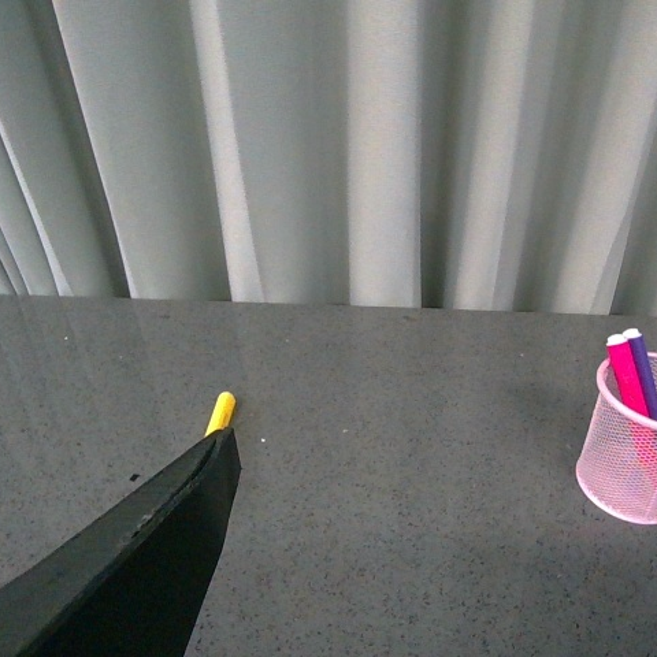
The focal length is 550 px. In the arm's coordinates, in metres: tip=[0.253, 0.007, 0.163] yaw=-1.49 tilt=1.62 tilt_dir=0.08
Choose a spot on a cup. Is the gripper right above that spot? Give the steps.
Cup: pixel (637, 459)
Spot straight below the gripper: below the image
Offset right in the image ~ 0.157 m
Offset up in the image ~ 0.212 m
Image right, in the arm's axes = (cos(yaw), sin(yaw)) = (cos(-1.49), sin(-1.49)) = (0.081, -0.997)
Image up, in the arm's axes = (-sin(yaw), cos(yaw)) = (0.997, 0.081)
Move = offset right * image right + offset up * image up = 0.157 * (0.081, -0.997) + 0.212 * (0.997, 0.081) = (0.224, -0.139) m
Target = tip + move = (0.253, 0.007) + (0.224, -0.139) = (0.477, -0.132) m
Distance to move = sqrt(0.224**2 + (-0.139)**2) = 0.264 m
Lined up (within 0.02 m)? 0.264 >= 0.02, so no
